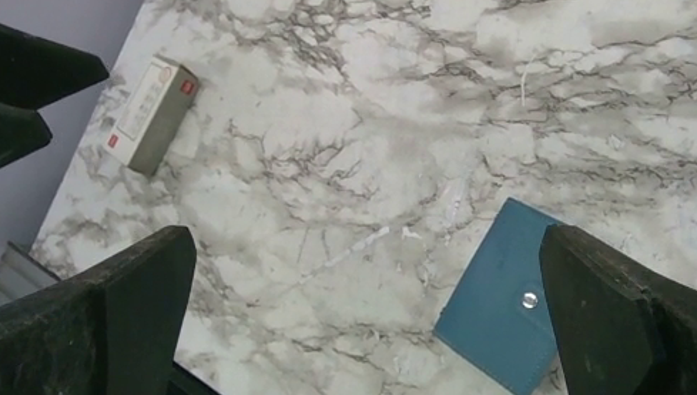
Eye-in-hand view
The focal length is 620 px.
Q: At what distance from the camera does the surface at (251,362) appear?
A: about 20.2 in
Q: Checking: how far is the surface at (542,173) from my camera right now?
A: about 16.0 in
Q: The surface at (542,173) is how far from the surface at (615,350)?
A: about 12.6 in
Q: How far off is the surface at (660,140) from whoever took this picture?
A: about 14.4 in
Q: is the surface at (217,134) further away than 30 in from cam
Answer yes or no.
A: no
Q: Tell me the distance between the surface at (251,362) and the surface at (217,134).
A: about 8.9 in
